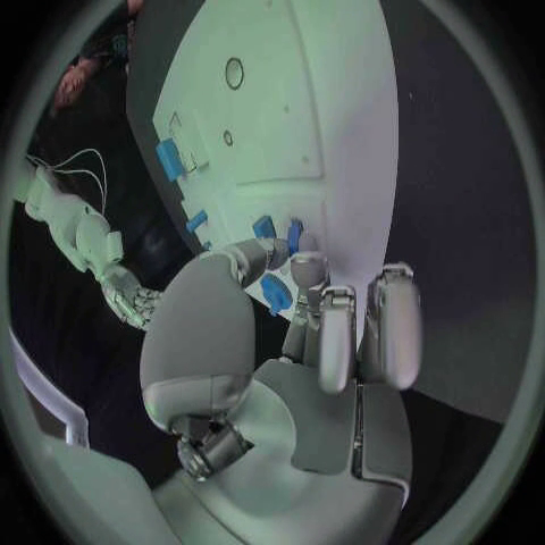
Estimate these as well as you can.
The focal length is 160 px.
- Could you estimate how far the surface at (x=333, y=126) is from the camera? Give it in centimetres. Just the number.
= 7.5
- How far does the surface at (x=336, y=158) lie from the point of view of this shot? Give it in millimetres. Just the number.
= 86
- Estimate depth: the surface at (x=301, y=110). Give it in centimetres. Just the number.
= 7.6
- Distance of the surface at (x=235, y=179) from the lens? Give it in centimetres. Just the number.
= 15.3
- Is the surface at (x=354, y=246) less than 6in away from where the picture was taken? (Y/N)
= Y
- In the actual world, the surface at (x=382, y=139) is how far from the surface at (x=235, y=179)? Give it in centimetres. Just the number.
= 14.0
